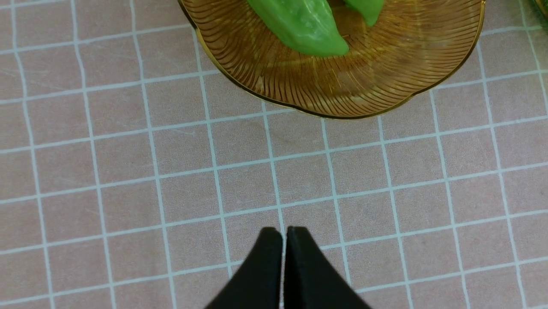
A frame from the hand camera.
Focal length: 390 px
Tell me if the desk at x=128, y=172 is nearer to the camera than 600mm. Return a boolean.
True

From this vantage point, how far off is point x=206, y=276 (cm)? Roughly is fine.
Roughly 32cm

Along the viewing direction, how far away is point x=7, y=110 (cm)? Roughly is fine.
Roughly 31cm

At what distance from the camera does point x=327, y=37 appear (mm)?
Roughly 290mm

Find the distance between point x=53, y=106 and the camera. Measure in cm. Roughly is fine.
Roughly 32cm

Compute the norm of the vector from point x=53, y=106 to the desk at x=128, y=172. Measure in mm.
Roughly 81mm

